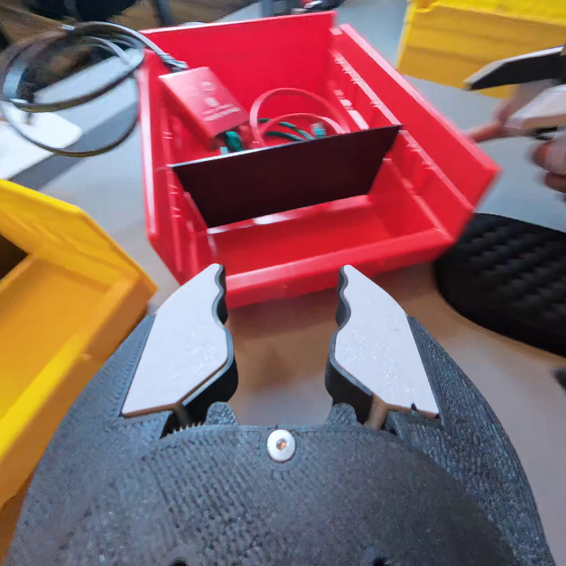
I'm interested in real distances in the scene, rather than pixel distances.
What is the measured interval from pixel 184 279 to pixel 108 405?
10.7cm

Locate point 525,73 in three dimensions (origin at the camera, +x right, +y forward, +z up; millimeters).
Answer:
(188, 184, 162)

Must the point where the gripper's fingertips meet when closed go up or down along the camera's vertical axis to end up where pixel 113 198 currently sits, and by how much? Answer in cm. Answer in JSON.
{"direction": "up", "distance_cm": 8.9}

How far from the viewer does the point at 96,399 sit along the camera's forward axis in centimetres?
6.2

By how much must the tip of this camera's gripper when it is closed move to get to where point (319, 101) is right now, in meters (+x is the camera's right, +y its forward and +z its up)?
(0.044, 0.143, 0.210)

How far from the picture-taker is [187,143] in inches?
10.06

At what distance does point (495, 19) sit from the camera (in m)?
0.34

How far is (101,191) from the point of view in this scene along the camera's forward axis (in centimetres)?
28.0

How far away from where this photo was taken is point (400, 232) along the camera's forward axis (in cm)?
23.1

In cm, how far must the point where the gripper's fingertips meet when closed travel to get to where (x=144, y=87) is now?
19.3

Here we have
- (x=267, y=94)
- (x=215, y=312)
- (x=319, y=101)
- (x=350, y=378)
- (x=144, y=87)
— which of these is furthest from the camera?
(x=319, y=101)

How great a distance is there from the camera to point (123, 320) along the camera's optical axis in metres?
0.18

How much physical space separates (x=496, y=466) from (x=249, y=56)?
38.8cm

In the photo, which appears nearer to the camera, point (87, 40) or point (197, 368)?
point (197, 368)

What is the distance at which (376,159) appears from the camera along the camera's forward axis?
22.6cm

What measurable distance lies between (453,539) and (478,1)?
2.616 ft

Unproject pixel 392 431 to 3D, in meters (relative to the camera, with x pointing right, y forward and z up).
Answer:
(0.027, 0.058, -0.036)

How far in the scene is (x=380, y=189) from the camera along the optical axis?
0.812 ft

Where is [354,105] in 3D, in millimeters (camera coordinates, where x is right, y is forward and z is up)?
(79, 260, 194)

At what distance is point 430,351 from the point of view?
0.08 m

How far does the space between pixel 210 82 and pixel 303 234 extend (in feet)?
0.56

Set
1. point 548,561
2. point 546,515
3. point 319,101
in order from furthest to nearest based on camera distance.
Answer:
point 319,101, point 546,515, point 548,561

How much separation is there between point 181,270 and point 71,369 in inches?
3.45

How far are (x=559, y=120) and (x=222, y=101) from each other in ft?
0.82

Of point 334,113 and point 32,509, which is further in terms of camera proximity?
point 334,113

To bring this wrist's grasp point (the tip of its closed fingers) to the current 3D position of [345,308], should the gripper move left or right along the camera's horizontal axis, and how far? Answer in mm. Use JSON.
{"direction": "right", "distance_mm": 26}

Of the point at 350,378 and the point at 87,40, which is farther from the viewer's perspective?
the point at 87,40
